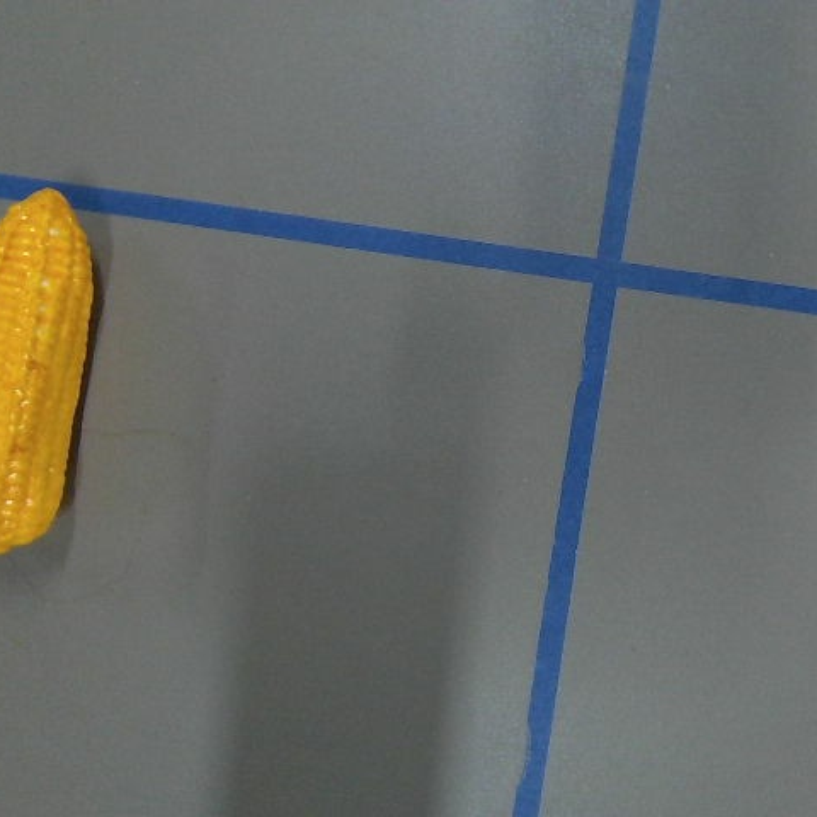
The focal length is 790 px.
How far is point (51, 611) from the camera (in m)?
0.319
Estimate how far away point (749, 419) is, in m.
0.318
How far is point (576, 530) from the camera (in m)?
0.318
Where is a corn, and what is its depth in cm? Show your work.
Location: (29, 383)
Edges: (36, 193), (36, 538)
Size in the image = 538 - 193 = 345 px
Real size: about 13.0 cm
Distance = focal length * real size / size in the image = 790 * 13.0 / 345 = 29.8 cm
